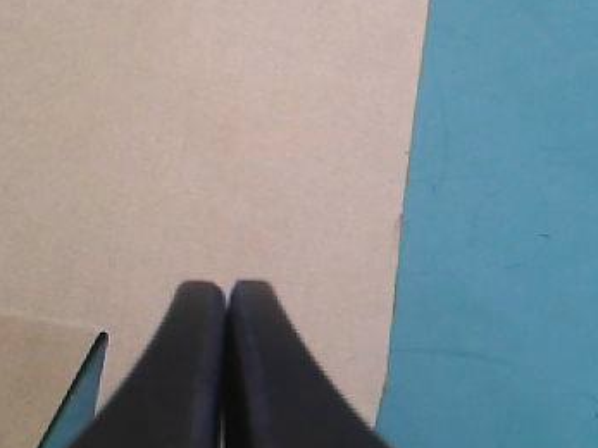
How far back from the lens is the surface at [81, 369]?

around 30.7cm

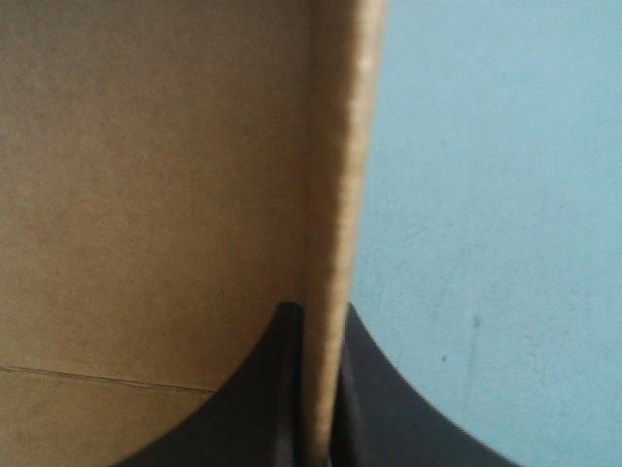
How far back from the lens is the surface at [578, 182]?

around 39.7cm

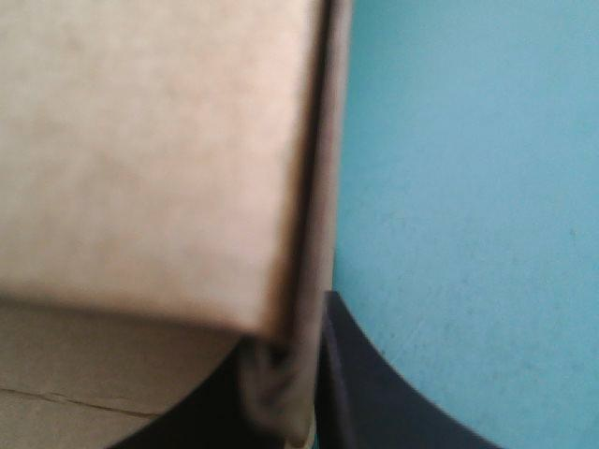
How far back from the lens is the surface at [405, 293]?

around 23.9cm

